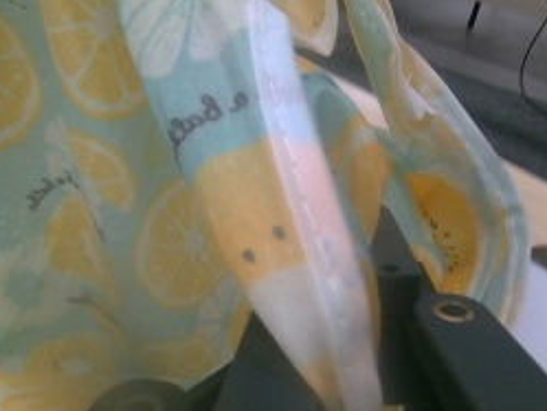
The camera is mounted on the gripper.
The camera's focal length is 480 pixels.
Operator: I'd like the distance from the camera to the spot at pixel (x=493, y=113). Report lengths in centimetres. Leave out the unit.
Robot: 140.6
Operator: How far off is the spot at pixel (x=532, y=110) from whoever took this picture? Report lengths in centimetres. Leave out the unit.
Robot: 139.6
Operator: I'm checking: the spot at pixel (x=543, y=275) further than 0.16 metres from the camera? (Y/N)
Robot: Y
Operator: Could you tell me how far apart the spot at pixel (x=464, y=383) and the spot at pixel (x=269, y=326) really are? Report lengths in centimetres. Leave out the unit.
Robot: 2.9
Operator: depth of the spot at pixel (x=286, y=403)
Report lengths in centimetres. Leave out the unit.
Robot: 6.0
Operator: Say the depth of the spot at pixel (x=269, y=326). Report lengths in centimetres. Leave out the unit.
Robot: 7.2
